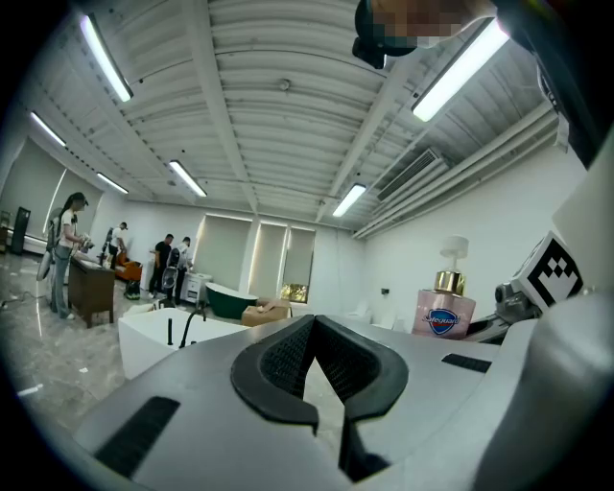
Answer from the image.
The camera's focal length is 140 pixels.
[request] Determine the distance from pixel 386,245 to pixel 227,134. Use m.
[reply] Approximately 3.679 metres.
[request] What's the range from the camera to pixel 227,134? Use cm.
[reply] The camera is 145.4 centimetres from pixel 227,134.
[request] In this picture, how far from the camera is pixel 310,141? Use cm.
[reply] 166.7 centimetres.
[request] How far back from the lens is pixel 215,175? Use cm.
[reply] Its depth is about 248.5 centimetres.
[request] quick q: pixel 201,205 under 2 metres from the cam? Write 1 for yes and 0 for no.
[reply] 0
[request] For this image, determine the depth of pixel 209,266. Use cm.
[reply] 344.3 centimetres.
